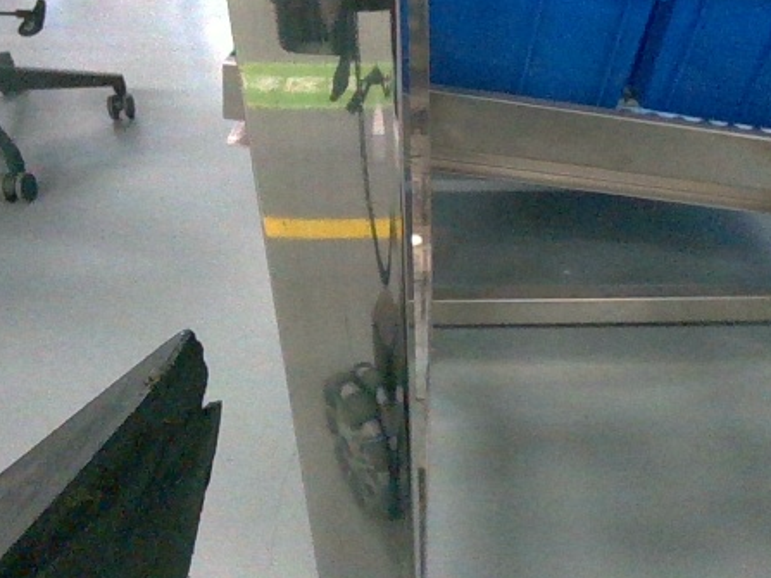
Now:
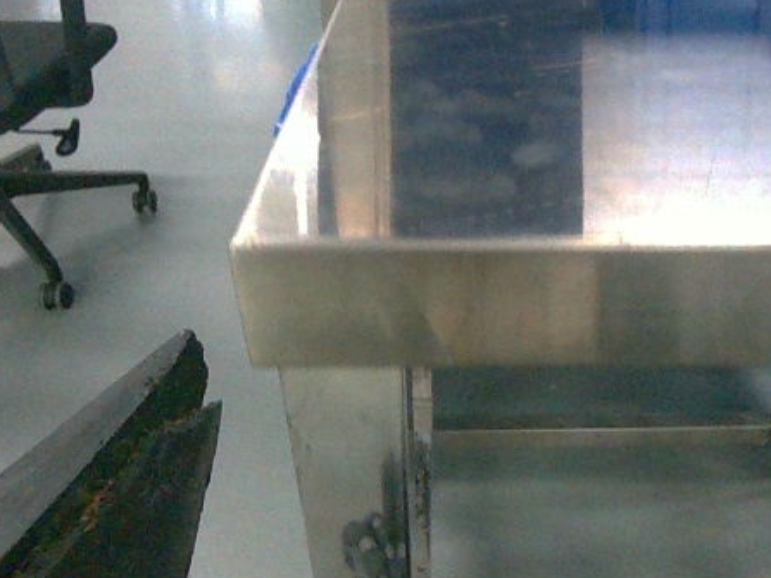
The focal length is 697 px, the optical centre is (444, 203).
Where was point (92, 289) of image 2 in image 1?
[59, 183]
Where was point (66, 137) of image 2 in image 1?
[30, 17]
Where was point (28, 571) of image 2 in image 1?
on the gripper
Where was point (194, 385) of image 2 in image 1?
on the gripper
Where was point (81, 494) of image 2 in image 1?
on the gripper
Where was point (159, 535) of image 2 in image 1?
on the gripper
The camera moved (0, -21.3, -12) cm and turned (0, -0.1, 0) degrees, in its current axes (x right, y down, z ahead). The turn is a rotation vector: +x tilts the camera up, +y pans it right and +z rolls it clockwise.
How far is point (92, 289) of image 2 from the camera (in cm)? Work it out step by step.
Match in image 1: (59, 183)
Lens distortion: small
With the camera's turn undone = (59, 183) rotated by (0, 0.1, 0) degrees = (61, 183)
Disparity in y = 183 − 289 = -106 px
Pixels from centre = 183 − 203 = -20 px
Depth = (focal length × move down − pixels from centre × move ahead) ÷ disparity = (697 × (-21.3) − (-20) × (-12)) ÷ (-106) = (-14846.1 − 240) ÷ (-106) = -15086.1 ÷ (-106) = 142.3 cm
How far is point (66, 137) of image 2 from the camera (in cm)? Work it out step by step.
Match in image 1: (30, 17)
Lens distortion: small
With the camera's turn undone = (30, 17) rotated by (0, 0.1, 0) degrees = (32, 17)
Disparity in y = 17 − 137 = -120 px
Pixels from centre = 17 − 203 = -186 px
Depth = (focal length × move down − pixels from centre × move ahead) ÷ disparity = (697 × (-21.3) − (-186) × (-12)) ÷ (-120) = (-14846.1 − 2232) ÷ (-120) = -17078.1 ÷ (-120) = 142.3 cm
